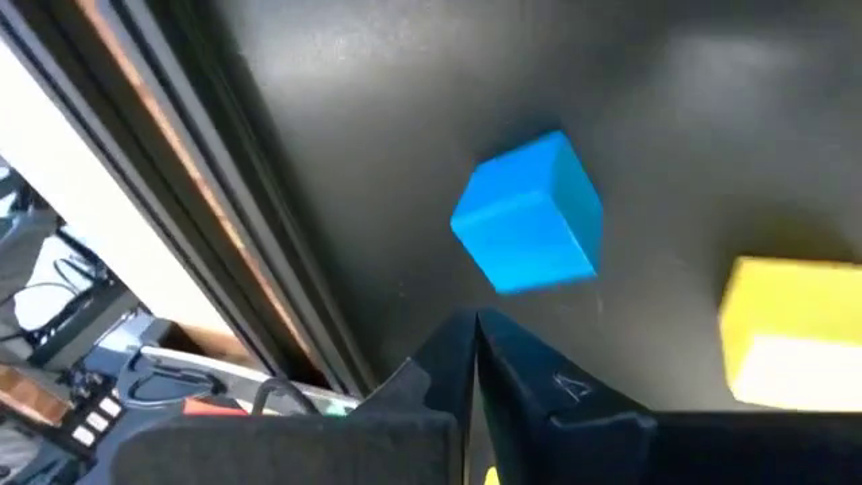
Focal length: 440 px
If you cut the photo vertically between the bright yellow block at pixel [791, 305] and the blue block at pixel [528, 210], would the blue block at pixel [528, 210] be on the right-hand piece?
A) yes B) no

B

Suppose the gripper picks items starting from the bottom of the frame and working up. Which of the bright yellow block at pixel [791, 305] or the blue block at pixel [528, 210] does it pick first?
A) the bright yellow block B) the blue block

A

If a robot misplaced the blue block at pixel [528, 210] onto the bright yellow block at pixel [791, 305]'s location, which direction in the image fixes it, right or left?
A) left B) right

A

